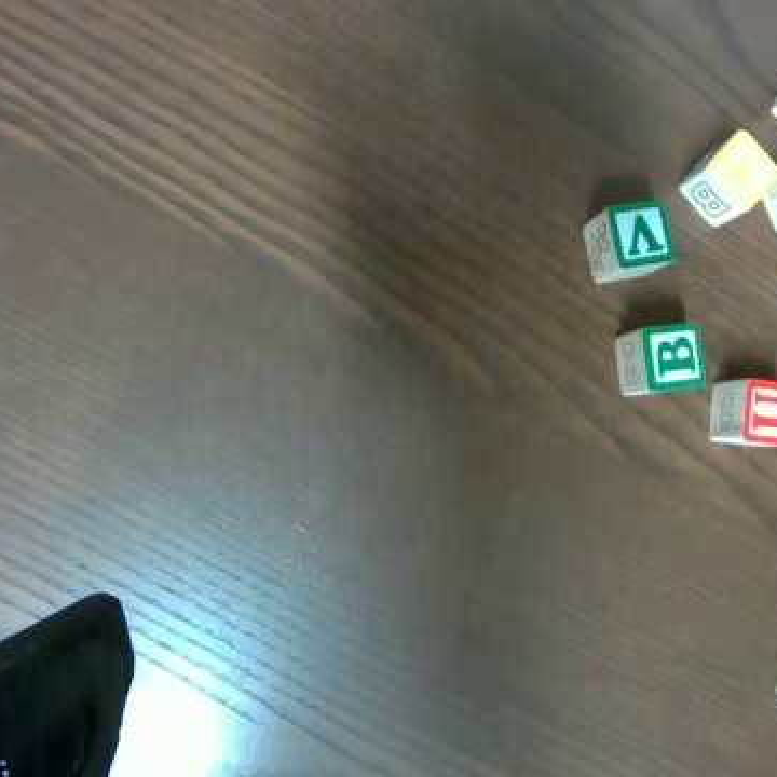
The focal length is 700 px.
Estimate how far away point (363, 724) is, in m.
0.315
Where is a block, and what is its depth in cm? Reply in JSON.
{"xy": [726, 186], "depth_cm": 33.8}
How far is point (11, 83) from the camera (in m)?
0.301
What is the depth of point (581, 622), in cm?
33.9
